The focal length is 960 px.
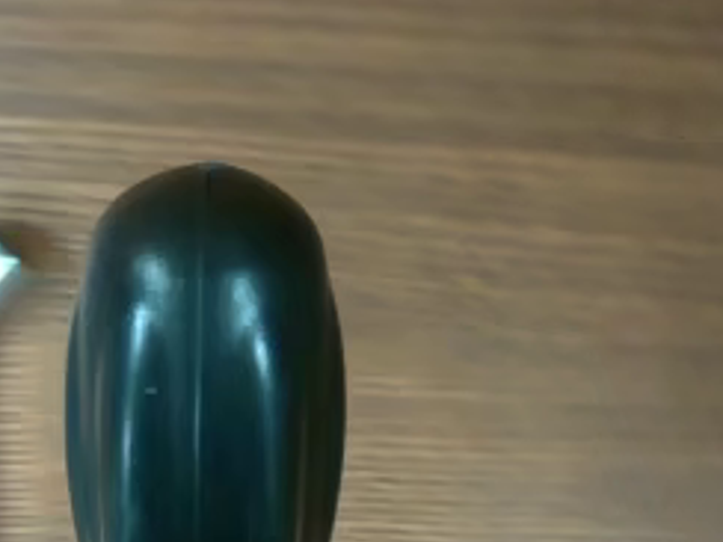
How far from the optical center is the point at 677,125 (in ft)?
0.711

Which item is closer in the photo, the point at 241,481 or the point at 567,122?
the point at 241,481

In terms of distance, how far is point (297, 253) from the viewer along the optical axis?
82 mm

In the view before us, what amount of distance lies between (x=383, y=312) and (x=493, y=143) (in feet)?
0.140

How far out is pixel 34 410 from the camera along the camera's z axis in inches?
7.93

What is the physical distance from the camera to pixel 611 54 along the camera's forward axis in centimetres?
21.4

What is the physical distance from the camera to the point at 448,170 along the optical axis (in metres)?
0.211

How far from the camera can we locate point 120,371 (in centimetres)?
7.8

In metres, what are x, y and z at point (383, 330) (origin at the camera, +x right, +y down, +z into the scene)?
(0.004, 0.013, 0.210)

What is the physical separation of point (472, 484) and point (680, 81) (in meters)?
0.096

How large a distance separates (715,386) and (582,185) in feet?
0.170

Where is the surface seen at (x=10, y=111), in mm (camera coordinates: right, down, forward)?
(-75, -35, 199)

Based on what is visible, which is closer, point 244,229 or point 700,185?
point 244,229

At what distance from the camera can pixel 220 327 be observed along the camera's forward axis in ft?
0.252

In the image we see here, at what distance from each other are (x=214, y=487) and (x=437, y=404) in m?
0.139

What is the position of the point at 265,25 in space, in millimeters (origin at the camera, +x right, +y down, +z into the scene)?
(-21, -52, 205)

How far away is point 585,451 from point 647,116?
0.072 m

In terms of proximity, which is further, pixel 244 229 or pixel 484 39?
pixel 484 39

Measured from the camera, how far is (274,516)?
0.257 feet

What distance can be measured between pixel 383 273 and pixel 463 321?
2.0cm

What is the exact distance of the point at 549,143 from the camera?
213mm
